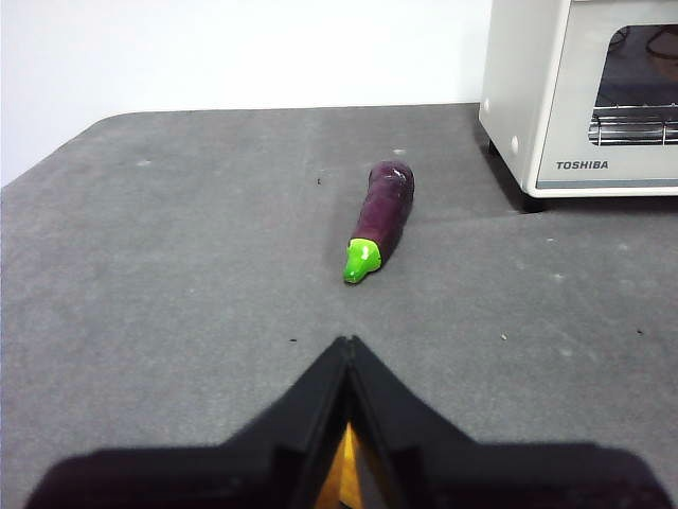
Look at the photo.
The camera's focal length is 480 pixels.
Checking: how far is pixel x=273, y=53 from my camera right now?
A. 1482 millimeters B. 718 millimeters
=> B
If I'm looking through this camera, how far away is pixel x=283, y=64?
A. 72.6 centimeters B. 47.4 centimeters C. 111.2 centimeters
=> A
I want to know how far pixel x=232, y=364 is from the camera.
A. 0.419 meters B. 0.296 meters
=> B
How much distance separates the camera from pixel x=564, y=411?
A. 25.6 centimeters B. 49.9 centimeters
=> A
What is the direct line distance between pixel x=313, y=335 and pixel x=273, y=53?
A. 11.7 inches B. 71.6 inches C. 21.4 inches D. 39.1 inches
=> C
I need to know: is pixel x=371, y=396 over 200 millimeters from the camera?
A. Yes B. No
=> B
